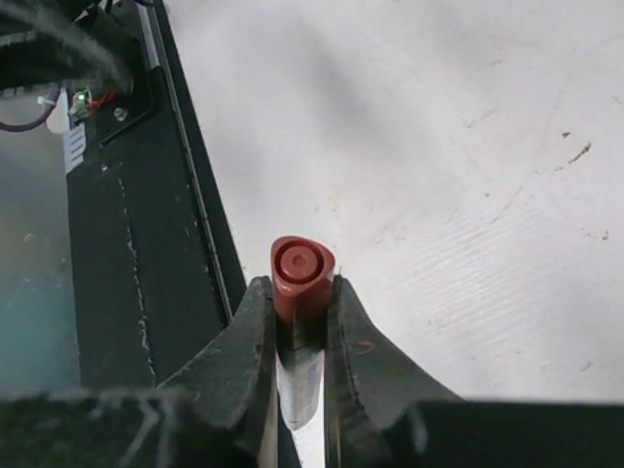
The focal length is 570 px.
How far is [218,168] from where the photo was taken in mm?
470

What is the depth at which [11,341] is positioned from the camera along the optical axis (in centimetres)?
49.4

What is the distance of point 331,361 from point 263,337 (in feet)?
0.053

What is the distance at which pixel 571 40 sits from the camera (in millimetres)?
374

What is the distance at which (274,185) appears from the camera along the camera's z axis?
17.14 inches

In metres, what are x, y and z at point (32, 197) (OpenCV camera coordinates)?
(-0.281, -0.037, 0.570)

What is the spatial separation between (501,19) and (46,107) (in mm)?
483

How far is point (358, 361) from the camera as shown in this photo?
9.0 cm

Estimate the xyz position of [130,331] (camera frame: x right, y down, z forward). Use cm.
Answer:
(-14.0, 7.4, 43.8)

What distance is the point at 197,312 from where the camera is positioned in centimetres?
41.8

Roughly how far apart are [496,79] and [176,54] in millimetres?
322

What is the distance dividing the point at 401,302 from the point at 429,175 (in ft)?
0.291

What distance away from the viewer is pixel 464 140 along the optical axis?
1.243 ft

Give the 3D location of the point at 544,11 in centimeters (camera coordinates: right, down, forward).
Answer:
(16.2, -15.5, 39.3)

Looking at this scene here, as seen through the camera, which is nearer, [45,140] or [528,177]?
[528,177]

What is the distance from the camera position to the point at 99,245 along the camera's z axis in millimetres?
493

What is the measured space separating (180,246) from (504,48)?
28.2 cm

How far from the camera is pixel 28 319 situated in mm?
497

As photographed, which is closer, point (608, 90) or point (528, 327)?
point (528, 327)

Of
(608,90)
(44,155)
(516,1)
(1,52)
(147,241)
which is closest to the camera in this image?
(1,52)

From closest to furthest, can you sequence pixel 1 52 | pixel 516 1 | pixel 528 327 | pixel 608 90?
pixel 1 52, pixel 528 327, pixel 608 90, pixel 516 1

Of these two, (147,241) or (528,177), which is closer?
(528,177)
